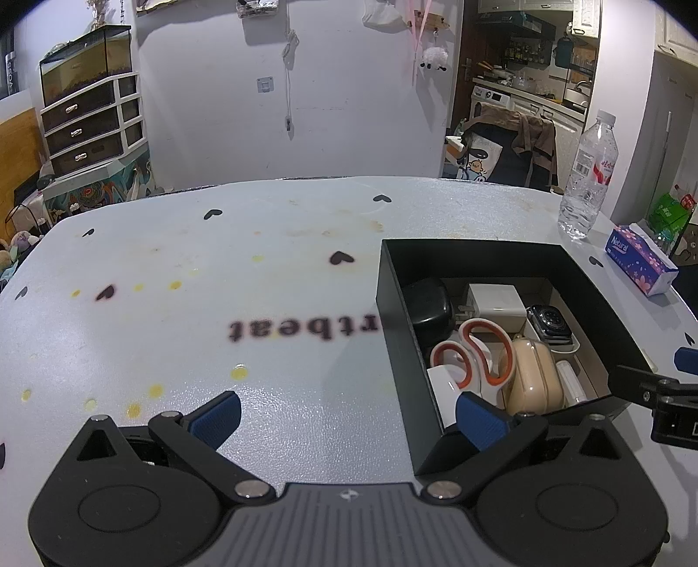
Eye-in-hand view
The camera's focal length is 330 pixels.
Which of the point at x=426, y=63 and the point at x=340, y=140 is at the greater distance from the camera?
The point at x=340, y=140 lies farther out.
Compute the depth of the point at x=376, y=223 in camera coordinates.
Roughly 0.42 metres.
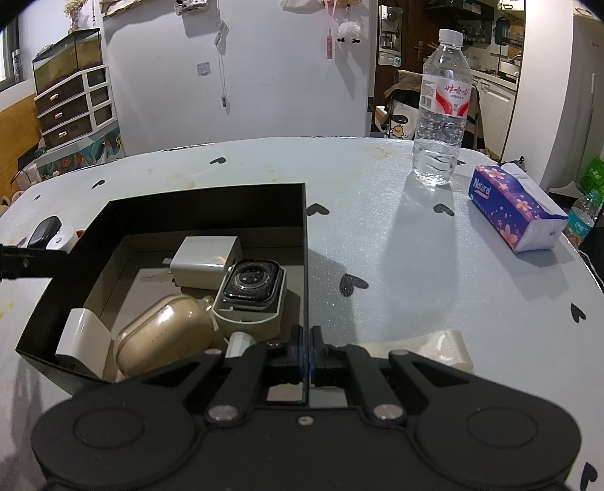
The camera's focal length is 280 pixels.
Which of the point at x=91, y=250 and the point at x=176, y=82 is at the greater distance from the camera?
The point at x=176, y=82 lies farther out.
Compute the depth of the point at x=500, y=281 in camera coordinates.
Roughly 0.23 metres.
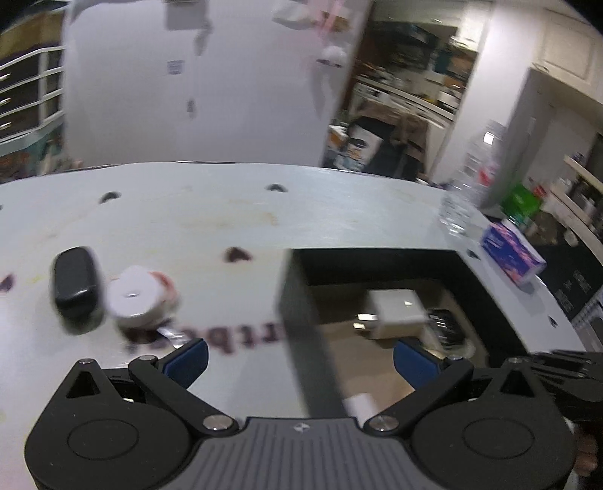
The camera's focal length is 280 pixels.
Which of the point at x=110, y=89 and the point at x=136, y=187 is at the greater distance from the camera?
The point at x=110, y=89 lies farther out.
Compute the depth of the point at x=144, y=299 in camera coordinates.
Roughly 0.20 metres.
